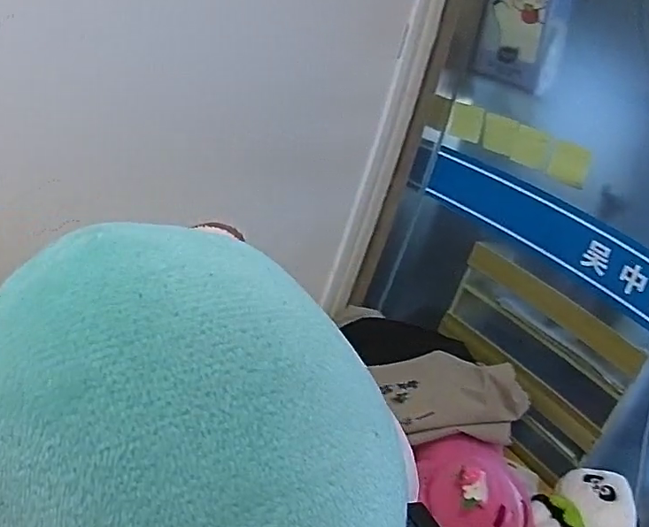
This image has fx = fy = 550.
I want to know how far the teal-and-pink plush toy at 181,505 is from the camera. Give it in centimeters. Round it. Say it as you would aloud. Eight centimetres.
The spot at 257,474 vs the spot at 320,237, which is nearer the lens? The spot at 257,474.
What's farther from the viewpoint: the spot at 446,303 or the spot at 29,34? The spot at 446,303.
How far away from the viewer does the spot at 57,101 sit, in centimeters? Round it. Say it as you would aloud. Sixty-seven centimetres.
